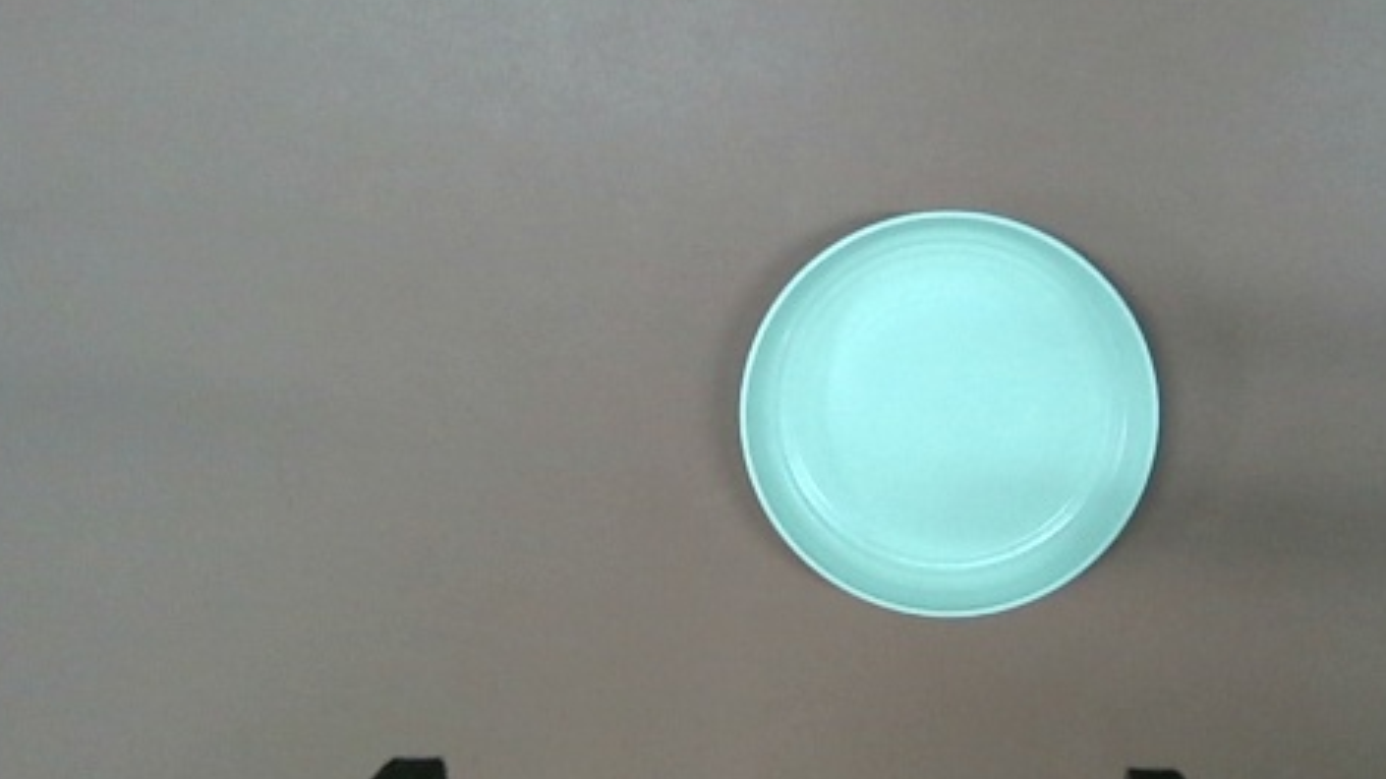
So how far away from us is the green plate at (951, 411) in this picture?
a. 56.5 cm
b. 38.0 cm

a.

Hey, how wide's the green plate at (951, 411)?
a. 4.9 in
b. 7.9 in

b.

